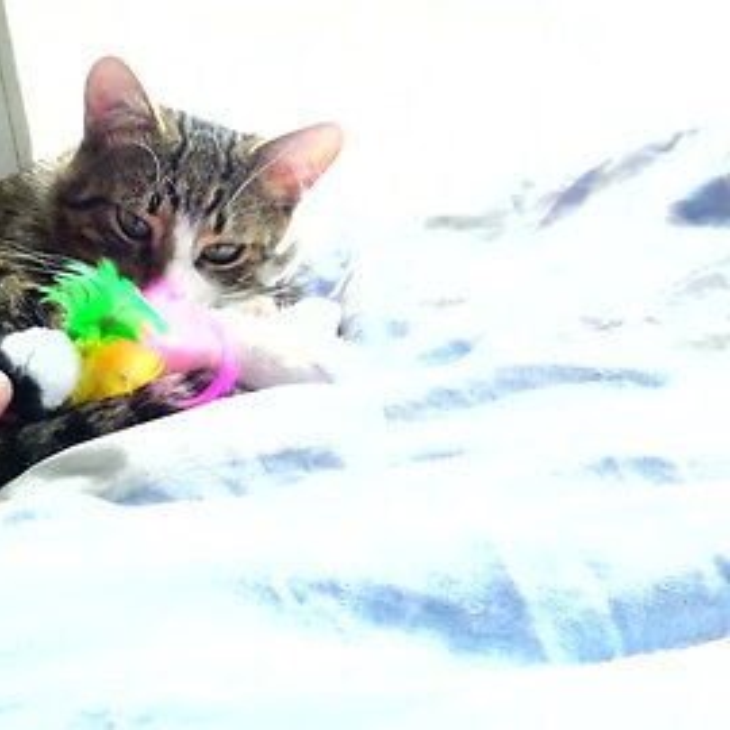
> Let me know the depth of the cat toy at (112, 344). Report lengths in cm. Roughly is fine.
Approx. 82 cm
> Let me know the depth of the yellow pompom at (114, 369). Report lengths in cm. Roughly is fine.
Approx. 81 cm
> Let me know the depth of the pink feather at (193, 342). Report lengths in cm. Roughly is fine.
Approx. 85 cm
